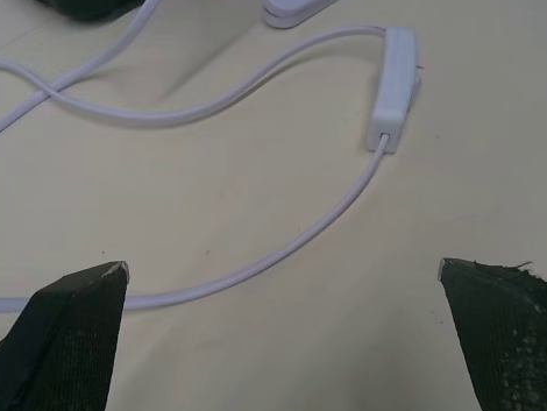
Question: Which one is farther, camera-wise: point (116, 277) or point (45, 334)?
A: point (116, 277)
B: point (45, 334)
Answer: A

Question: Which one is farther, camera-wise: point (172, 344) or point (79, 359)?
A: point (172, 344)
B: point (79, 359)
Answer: A

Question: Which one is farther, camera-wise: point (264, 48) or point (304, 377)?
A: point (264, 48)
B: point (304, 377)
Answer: A

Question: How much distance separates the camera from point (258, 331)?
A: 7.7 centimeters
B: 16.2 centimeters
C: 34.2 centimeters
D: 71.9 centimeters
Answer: B

